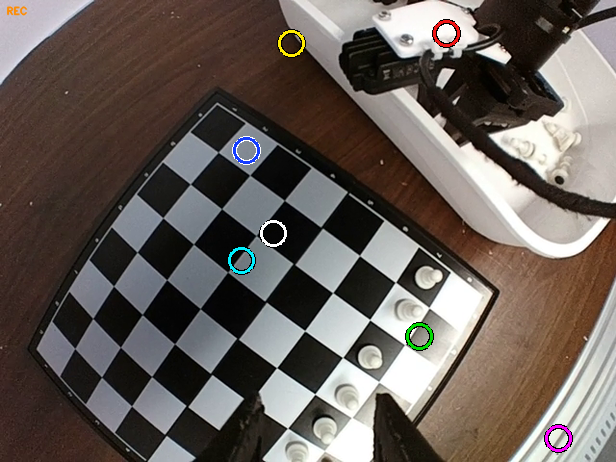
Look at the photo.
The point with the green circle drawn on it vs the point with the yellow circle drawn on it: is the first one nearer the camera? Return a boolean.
True

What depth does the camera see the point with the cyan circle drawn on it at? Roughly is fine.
0.21 m

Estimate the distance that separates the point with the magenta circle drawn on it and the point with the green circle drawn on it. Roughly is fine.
0.21 m

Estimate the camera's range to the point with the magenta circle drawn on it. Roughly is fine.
0.22 m

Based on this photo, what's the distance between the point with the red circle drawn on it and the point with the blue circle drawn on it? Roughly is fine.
0.16 m

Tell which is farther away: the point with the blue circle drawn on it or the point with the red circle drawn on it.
The point with the blue circle drawn on it

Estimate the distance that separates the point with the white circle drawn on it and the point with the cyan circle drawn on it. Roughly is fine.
0.03 m

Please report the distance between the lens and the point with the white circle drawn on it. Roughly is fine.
0.22 m

